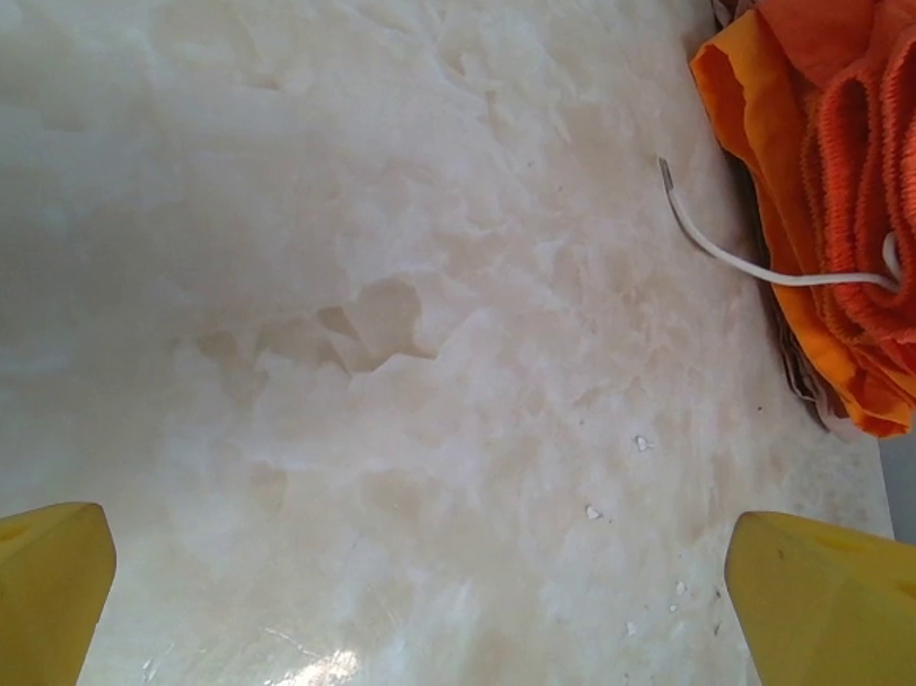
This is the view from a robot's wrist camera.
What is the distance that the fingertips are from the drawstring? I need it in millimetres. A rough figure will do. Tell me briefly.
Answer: The separation between the fingertips and the drawstring measures 353 mm.
